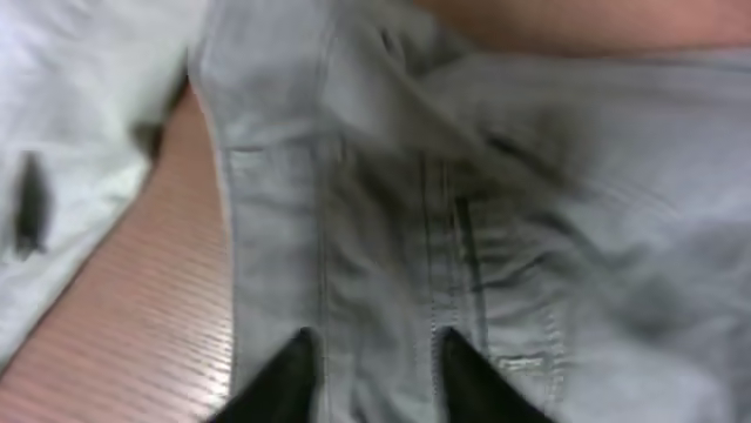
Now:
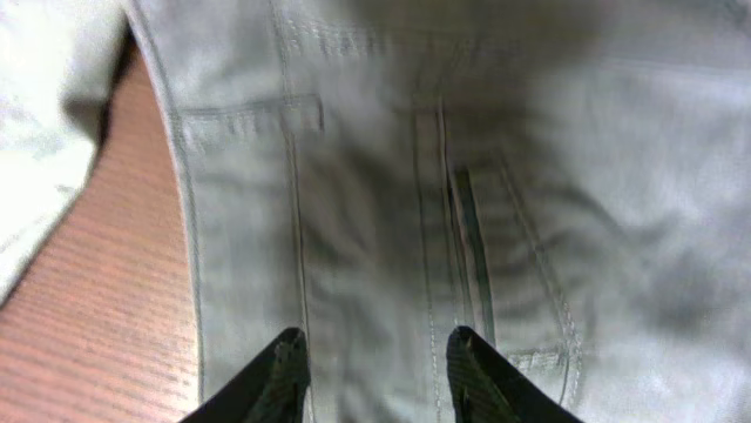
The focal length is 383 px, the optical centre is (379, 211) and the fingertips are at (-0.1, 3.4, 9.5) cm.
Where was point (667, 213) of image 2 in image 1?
[637, 243]
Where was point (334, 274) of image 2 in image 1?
[350, 283]
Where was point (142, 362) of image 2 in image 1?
[175, 357]
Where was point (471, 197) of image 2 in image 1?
[469, 223]
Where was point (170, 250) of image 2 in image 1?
[207, 258]
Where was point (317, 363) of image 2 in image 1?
[334, 359]
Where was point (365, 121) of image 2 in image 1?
[379, 153]
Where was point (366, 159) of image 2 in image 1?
[380, 185]
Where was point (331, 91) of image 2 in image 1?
[353, 129]
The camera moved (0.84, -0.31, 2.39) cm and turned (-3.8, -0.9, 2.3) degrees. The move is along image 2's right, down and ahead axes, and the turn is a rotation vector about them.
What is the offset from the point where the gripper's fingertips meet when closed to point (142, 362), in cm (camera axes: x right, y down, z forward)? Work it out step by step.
Same point in image 1: (175, 357)
Lens distortion: small
Corrected for the turn = (175, 357) rotated by (3.8, 0.9, -2.3) degrees = (193, 335)
Parallax in x = 193 − 142 = 51 px
Pixels from centre = 193 − 379 = -186 px
Depth = (focal length × move right − pixels from centre × move ahead) ÷ parallax = (383 × 0.84 − (-186) × 2.39) ÷ 51 = (321.72 − (-444.54)) ÷ 51 = 766.26 ÷ 51 = 15.0 cm
Right of the camera = (x − centre x) × depth ÷ focal length = (142 − 379) × 15.0 ÷ 383 = -9.3 cm
Down from the camera = (y − centre y) × depth ÷ focal length = (362 − 211) × 15.0 ÷ 383 = 5.9 cm
From the fingertips = (right, down, depth) − fingertips = (-9.3, 5.9, 15.0) − (-0.1, 3.4, 9.5) = (-9.2, 2.5, 5.5) cm
Between the fingers? no
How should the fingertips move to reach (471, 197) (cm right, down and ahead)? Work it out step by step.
Same point in image 1: (469, 223)
Lens distortion: small
Corrected for the turn = (469, 223) rotated by (3.8, 0.9, -2.3) degrees = (475, 194)
Parallax in x = 475 − 471 = 4 px, too small to triangulate
Depth ≈ 13.3 cm
Right of the camera = (x − centre x) × depth ÷ focal length = (471 − 379) × 13.3 ÷ 383 = 3.2 cm
Down from the camera = (y − centre y) × depth ÷ focal length = (197 − 211) × 13.3 ÷ 383 = -0.5 cm
From the fingertips = (right, down, depth) − fingertips = (3.2, -0.5, 13.3) − (-0.1, 3.4, 9.5) = (3.3, -3.9, 3.8) cm
Between the fingers? no
